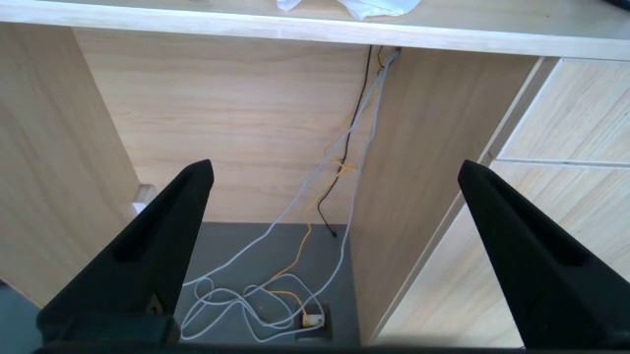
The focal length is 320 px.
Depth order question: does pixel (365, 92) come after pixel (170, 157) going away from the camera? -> No
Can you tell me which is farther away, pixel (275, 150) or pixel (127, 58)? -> Pixel (275, 150)
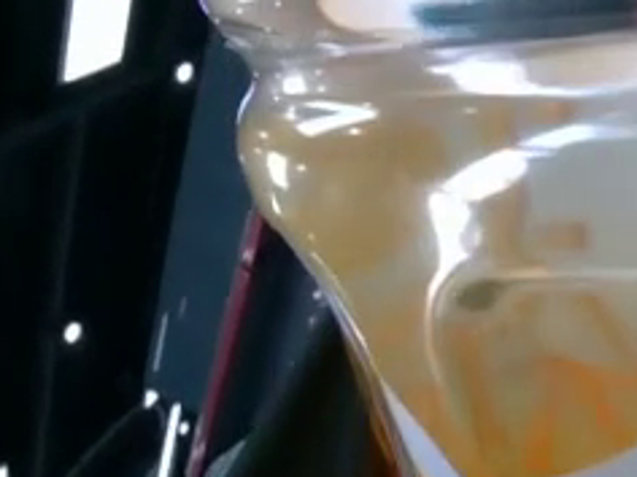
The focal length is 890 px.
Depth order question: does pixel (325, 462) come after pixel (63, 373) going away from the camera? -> No
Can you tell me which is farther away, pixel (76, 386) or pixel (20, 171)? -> Pixel (76, 386)
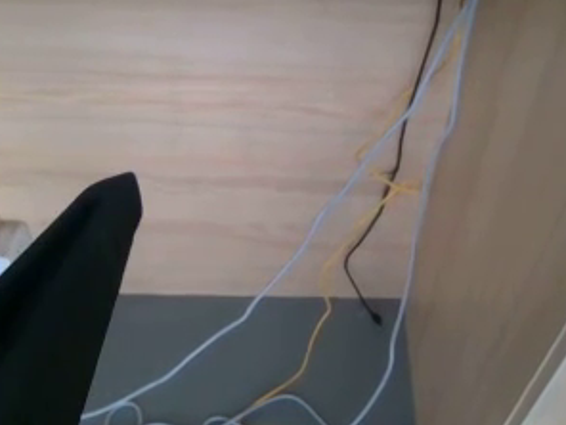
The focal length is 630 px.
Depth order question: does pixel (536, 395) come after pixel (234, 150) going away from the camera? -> No
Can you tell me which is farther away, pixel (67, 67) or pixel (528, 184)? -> Pixel (67, 67)
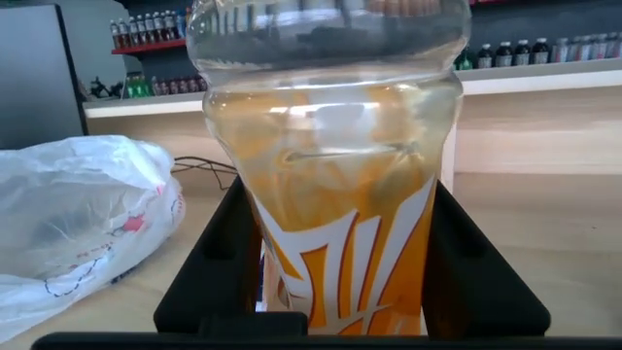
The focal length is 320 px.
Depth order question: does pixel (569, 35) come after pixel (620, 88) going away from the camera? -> Yes
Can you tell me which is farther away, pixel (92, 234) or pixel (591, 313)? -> Pixel (92, 234)
